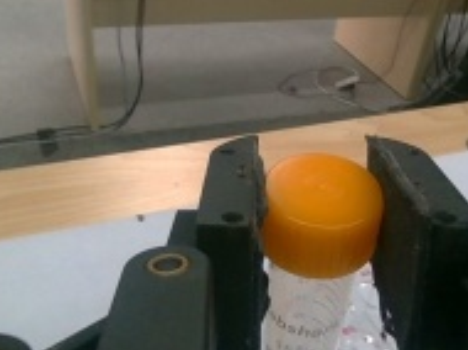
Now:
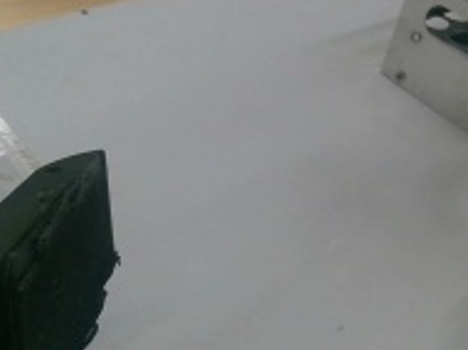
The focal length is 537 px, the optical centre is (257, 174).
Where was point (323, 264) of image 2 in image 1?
out of view
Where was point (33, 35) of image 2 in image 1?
hidden
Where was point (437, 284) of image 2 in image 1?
out of view
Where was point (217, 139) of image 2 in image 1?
out of view
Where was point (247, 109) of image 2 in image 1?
out of view
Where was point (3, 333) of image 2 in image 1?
on the gripper
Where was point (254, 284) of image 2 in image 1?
out of view
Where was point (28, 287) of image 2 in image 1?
on the gripper
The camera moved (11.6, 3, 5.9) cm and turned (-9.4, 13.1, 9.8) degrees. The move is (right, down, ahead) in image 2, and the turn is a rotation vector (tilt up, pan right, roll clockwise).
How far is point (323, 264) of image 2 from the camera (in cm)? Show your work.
Match in image 1: out of view, so can't triangulate
Depth ≈ 24.8 cm
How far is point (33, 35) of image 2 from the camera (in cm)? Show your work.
Match in image 1: hidden, so can't triangulate
Depth ≈ 34.9 cm
